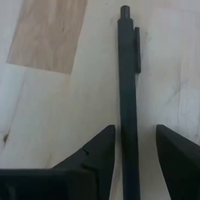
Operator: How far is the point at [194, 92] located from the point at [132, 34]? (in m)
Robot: 0.052 m
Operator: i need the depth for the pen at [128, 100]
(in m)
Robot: 0.104 m
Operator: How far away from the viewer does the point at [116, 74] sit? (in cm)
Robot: 11.3 cm
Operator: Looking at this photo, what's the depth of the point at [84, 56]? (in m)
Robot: 0.119 m
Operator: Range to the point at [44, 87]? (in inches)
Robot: 4.8 in
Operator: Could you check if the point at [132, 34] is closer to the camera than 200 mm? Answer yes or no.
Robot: yes
